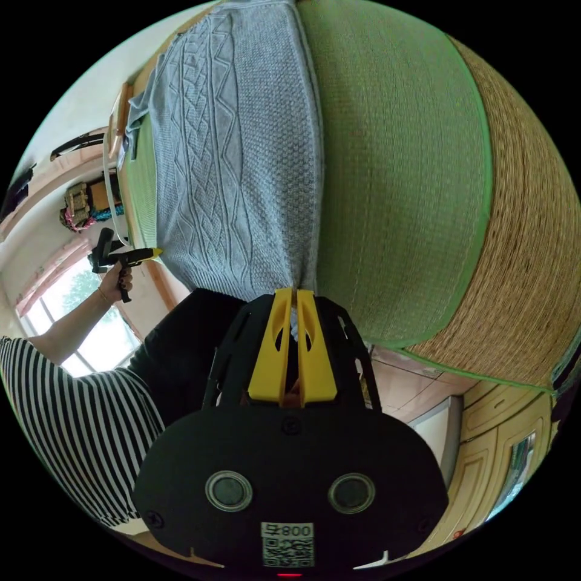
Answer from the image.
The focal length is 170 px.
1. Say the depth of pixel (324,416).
4.7 cm
